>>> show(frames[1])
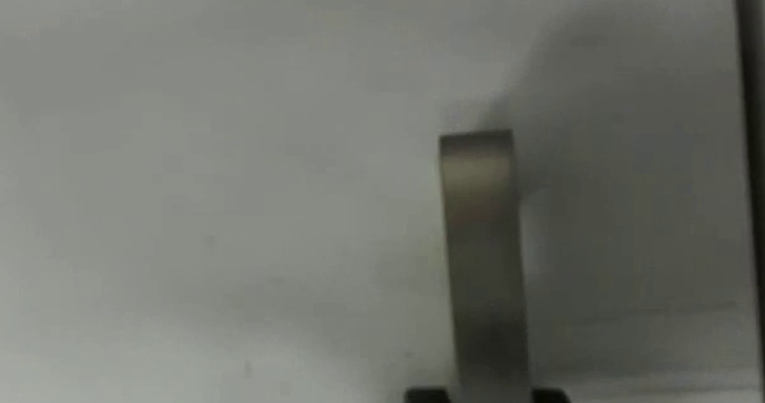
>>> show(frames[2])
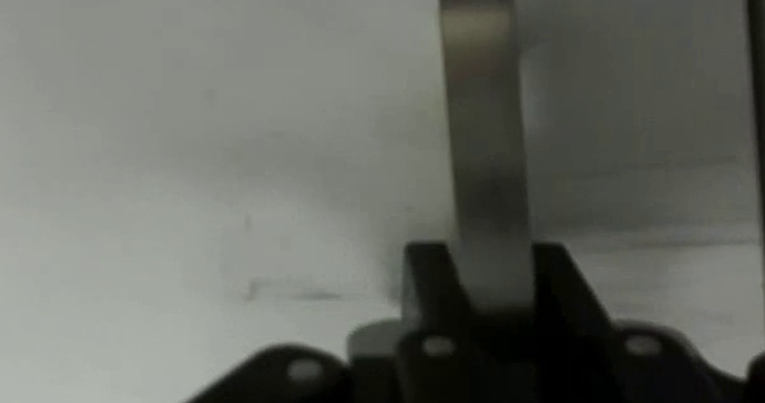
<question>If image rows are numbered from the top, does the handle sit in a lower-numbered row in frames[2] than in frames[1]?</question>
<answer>Yes</answer>
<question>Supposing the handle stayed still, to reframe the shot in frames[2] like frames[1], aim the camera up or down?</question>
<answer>Up</answer>
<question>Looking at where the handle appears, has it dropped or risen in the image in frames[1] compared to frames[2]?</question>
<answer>Dropped</answer>
